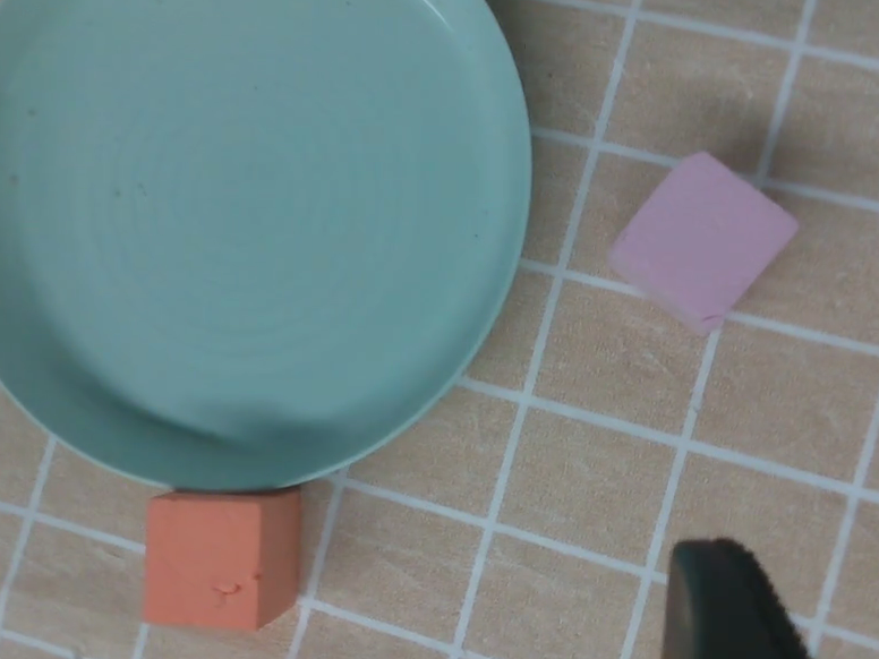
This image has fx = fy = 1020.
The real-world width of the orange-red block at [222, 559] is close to 4.7 cm.
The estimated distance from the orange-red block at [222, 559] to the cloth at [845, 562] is 17.6 cm.
